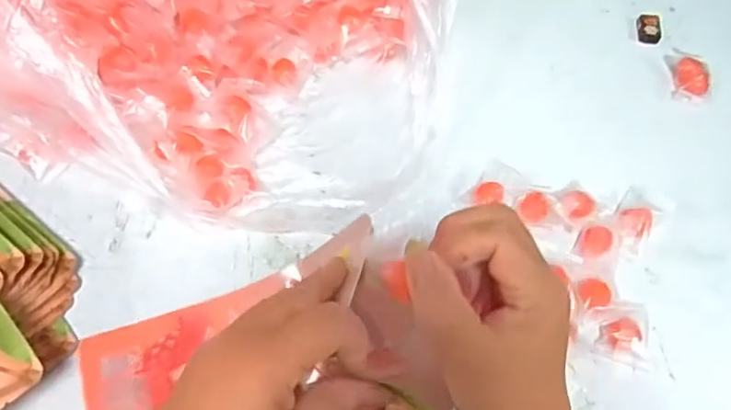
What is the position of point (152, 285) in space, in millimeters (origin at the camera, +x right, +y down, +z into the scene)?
(-140, 53, 368)

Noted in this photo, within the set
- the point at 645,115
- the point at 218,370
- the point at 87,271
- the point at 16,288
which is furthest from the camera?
the point at 645,115

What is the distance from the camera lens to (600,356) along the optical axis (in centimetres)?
36.1

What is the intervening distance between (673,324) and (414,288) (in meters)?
0.229

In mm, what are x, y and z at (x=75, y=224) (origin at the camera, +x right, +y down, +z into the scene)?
(-198, 14, 384)

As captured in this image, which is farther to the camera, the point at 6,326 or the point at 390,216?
the point at 390,216

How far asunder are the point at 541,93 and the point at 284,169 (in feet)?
0.714

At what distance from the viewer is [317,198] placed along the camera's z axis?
1.310 feet

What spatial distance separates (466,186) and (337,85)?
5.16 inches

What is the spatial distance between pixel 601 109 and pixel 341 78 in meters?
0.212

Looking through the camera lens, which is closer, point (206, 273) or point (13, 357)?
point (13, 357)

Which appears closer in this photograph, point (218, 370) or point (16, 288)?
point (218, 370)

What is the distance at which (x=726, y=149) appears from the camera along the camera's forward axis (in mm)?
434

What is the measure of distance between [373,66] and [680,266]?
27.1 cm

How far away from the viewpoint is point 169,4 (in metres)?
0.411

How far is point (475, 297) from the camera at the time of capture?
0.848 feet

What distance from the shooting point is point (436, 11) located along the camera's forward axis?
1.328 feet

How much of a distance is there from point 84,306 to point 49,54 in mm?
160

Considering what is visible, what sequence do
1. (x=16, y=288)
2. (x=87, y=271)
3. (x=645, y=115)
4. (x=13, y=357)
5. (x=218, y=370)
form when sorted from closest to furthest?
(x=218, y=370), (x=13, y=357), (x=16, y=288), (x=87, y=271), (x=645, y=115)

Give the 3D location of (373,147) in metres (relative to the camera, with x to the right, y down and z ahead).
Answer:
(0.006, -0.043, 0.422)

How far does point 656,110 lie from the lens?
0.453 meters

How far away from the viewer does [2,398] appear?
0.976 ft

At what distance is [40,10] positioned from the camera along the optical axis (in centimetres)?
33.6
